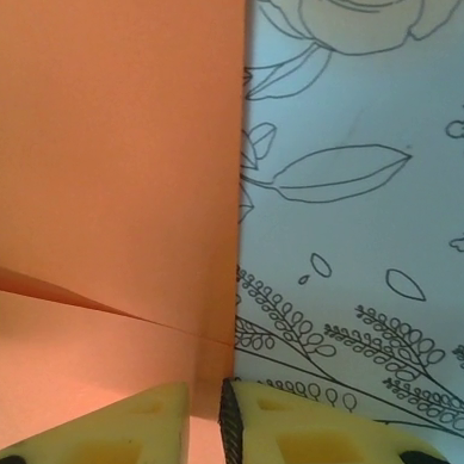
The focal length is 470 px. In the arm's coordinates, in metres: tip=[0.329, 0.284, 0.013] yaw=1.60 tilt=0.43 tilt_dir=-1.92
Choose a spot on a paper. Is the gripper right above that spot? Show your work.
Paper: pixel (412, 289)
Where the gripper would land: (211, 401)
Error right in the image ≈ 0.034 m
Error up in the image ≈ 0.030 m
Image right, in the arm's axes = (cos(yaw), sin(yaw)) = (cos(1.60), sin(1.60)) = (-0.029, 1.000)
Image up, in the arm's axes = (-sin(yaw), cos(yaw)) = (-1.000, -0.029)
Move = error right · image right + error up · image up = 0.034 · (-0.029, 1.000) + 0.030 · (-1.000, -0.029) = (-0.031, 0.033) m
New position = tip + move = (0.329, 0.284) + (-0.031, 0.033) = (0.298, 0.317) m
Length of the move = √((-0.031)² + 0.033²) = 0.045 m
Lined up (within 0.02 m)? 0.045 ≥ 0.02, so no
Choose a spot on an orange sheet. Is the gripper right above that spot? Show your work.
Orange sheet: pixel (49, 84)
Where the gripper would land: (211, 401)
Error right in the image ≈ -0.030 m
Error up in the image ≈ 0.062 m
Image right, in the arm's axes = (cos(yaw), sin(yaw)) = (cos(1.60), sin(1.60)) = (-0.029, 1.000)
Image up, in the arm's axes = (-sin(yaw), cos(yaw)) = (-1.000, -0.029)
Move = error right · image right + error up · image up = -0.030 · (-0.029, 1.000) + 0.062 · (-1.000, -0.029) = (-0.061, -0.032) m
New position = tip + move = (0.329, 0.284) + (-0.061, -0.032) = (0.268, 0.252) m
Length of the move = √((-0.061)² + (-0.032)²) = 0.069 m
Lined up (within 0.02 m)? 0.069 ≥ 0.02, so no
